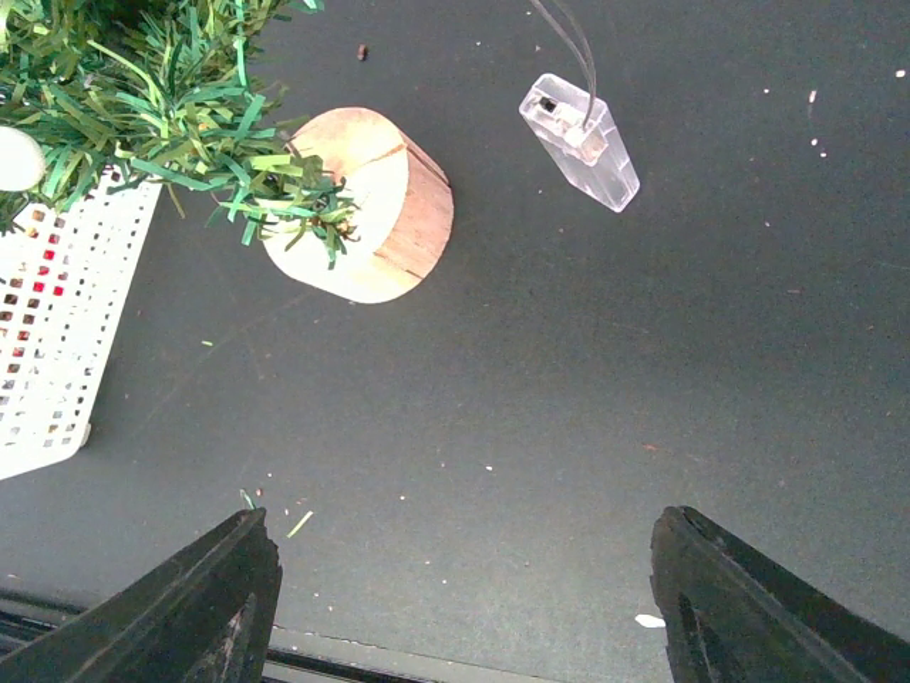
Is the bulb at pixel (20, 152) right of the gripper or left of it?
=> left
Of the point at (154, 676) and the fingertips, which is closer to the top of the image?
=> the fingertips
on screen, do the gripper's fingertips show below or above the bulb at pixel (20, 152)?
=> below
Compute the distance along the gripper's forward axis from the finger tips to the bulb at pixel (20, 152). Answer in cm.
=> ~7 cm
